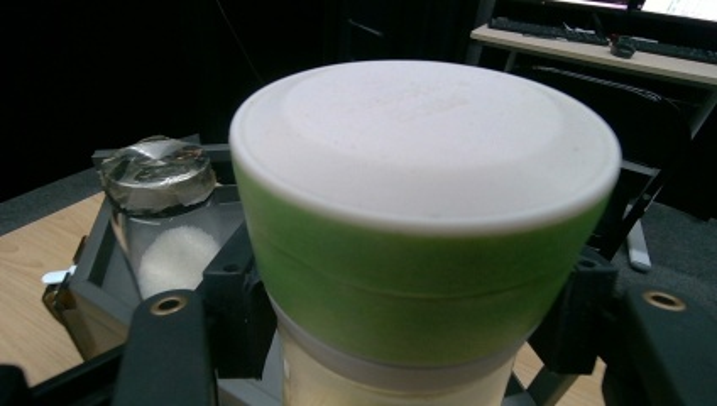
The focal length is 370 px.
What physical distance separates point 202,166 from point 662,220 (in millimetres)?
2233

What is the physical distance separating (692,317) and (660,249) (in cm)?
198.6

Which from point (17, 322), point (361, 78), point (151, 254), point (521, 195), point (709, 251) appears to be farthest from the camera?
point (709, 251)

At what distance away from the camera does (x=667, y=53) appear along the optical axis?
1.284m

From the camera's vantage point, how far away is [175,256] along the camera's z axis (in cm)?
20.0

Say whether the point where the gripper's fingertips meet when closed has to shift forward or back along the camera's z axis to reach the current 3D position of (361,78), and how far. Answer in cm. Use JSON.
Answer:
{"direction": "back", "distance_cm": 3.8}

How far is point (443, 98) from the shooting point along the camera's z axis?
0.068 m

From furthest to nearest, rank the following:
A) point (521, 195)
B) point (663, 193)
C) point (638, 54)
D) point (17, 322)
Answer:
1. point (663, 193)
2. point (638, 54)
3. point (17, 322)
4. point (521, 195)

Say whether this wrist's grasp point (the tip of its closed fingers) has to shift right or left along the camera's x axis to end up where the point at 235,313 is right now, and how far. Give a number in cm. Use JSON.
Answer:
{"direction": "left", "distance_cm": 3.2}

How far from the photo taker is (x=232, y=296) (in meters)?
0.071

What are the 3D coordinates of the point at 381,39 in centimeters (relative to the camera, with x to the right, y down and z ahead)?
(11.8, -79.6, 177.4)

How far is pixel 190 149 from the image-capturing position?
0.207 meters

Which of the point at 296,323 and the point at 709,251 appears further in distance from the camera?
the point at 709,251

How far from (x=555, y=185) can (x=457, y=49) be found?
1906 millimetres

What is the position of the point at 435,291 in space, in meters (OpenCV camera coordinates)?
(0.011, 0.012, 0.049)

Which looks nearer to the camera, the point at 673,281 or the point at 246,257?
the point at 246,257

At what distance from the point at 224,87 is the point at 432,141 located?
1.566 m

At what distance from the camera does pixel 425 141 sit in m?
0.057

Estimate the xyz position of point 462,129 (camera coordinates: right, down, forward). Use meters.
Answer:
(0.017, -0.012, 0.060)

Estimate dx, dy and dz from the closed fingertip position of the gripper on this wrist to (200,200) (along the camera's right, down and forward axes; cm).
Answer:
(-9.2, -1.0, 8.2)

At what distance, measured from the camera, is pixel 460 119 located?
0.206ft

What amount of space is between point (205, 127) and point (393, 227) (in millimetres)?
1607

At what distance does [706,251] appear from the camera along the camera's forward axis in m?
1.610

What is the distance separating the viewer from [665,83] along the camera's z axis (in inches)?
51.10

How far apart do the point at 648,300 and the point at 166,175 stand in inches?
7.57

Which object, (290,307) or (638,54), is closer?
(290,307)

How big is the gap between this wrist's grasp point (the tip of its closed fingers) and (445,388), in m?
0.054
